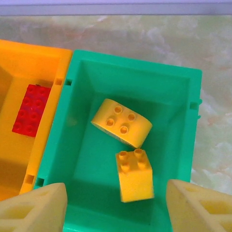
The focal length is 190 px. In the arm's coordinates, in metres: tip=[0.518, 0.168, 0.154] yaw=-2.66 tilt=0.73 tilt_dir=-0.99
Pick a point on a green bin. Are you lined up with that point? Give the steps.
Green bin: pixel (179, 145)
Going straight down, the gripper lands at: (124, 181)
Error right in the picture ≈ 0.049 m
Error up in the picture ≈ 0.030 m
Picture right, in the arm's axes = (cos(yaw), sin(yaw)) = (cos(-2.66), sin(-2.66)) = (-0.886, -0.463)
Picture up, in the arm's axes = (-sin(yaw), cos(yaw)) = (0.463, -0.886)
Move = error right × picture right + error up × picture up = 0.049 × (-0.886, -0.463) + 0.030 × (0.463, -0.886) = (-0.030, -0.049) m
Goal = tip + move = (0.518, 0.168) + (-0.030, -0.049) = (0.488, 0.119) m
Distance to move = √((-0.030)² + (-0.049)²) = 0.057 m
Lined up (within 0.02 m)? 0.057 ≥ 0.02, so no
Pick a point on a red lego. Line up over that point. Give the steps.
Red lego: pixel (30, 109)
Going straight down, the gripper lands at: (124, 181)
Error right in the picture ≈ -0.111 m
Error up in the picture ≈ 0.084 m
Picture right, in the arm's axes = (cos(yaw), sin(yaw)) = (cos(-2.66), sin(-2.66)) = (-0.886, -0.463)
Picture up, in the arm's axes = (-sin(yaw), cos(yaw)) = (0.463, -0.886)
Move = error right × picture right + error up × picture up = -0.111 × (-0.886, -0.463) + 0.084 × (0.463, -0.886) = (0.137, -0.023) m
Goal = tip + move = (0.518, 0.168) + (0.137, -0.023) = (0.655, 0.145) m
Distance to move = √(0.137² + (-0.023)²) = 0.139 m
Lined up to begin with (within 0.02 m)? 0.139 ≥ 0.02, so no
